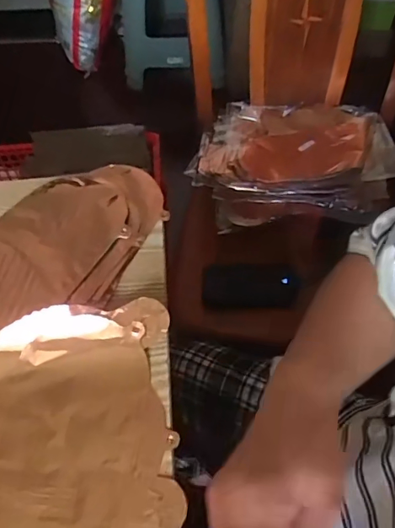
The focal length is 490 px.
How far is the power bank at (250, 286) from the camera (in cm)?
83.2
